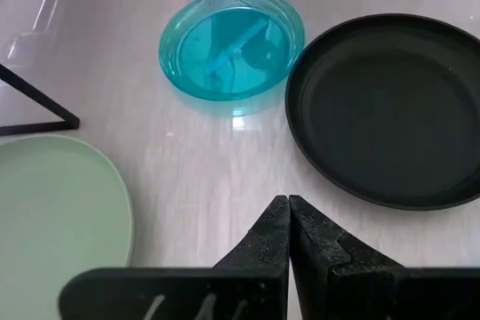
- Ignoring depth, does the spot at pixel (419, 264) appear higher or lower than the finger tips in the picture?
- In the picture, the spot at pixel (419, 264) appears lower than the finger tips.
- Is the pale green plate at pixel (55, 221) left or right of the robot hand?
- For the pale green plate at pixel (55, 221), it's left.
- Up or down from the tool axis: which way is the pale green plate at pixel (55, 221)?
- To aim directly at the pale green plate at pixel (55, 221), the end effector must shift, in its own frame, down.
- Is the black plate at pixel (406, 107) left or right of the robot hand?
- For the black plate at pixel (406, 107), it's right.
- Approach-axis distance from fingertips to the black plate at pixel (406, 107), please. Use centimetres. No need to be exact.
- Still 17 cm.
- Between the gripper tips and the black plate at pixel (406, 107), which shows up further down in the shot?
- The gripper tips are further down in the shot.
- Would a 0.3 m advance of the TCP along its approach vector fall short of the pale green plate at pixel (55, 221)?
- No
